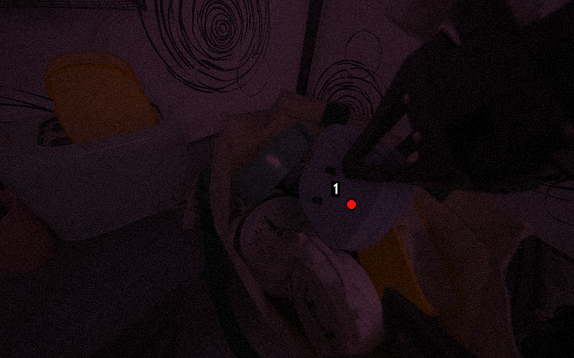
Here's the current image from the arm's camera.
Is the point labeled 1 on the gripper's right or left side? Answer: right
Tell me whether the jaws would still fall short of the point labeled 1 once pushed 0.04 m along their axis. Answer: Yes
